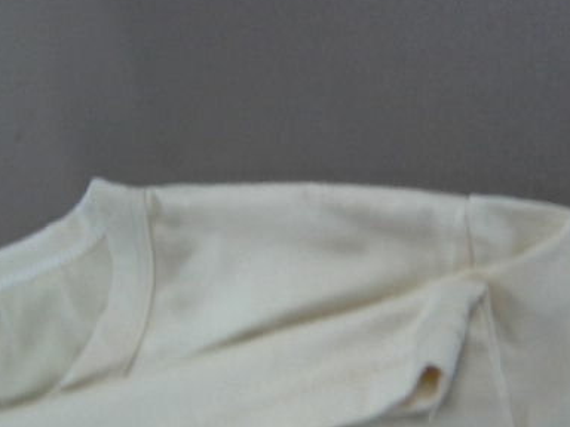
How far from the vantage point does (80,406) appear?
263 mm

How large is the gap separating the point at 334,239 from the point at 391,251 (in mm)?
19

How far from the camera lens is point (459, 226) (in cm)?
21.3

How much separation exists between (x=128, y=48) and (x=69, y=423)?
142 millimetres

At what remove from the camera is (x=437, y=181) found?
0.724 feet

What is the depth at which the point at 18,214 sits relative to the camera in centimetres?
27.5

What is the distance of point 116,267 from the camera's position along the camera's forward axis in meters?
0.26

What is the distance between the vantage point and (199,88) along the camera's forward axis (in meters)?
0.25

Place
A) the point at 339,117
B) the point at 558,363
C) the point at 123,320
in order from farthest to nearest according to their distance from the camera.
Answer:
the point at 123,320, the point at 339,117, the point at 558,363

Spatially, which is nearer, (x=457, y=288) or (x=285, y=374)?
(x=457, y=288)

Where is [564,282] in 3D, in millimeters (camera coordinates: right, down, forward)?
(86, 21, 208)

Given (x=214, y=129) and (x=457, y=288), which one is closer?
(x=457, y=288)

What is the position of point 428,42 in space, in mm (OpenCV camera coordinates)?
(47, -57, 221)

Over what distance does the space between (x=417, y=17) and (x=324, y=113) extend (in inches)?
1.77

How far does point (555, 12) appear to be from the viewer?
8.20 inches

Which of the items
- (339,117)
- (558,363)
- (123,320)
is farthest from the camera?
(123,320)

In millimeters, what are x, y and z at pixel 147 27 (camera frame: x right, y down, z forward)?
(-51, -70, 256)

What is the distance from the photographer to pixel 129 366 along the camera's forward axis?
257mm

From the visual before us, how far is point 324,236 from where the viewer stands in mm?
231

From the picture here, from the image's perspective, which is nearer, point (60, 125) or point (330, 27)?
point (330, 27)

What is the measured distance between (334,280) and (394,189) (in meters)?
0.04

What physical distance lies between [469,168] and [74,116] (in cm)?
15.0

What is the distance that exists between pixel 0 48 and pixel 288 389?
0.18 meters
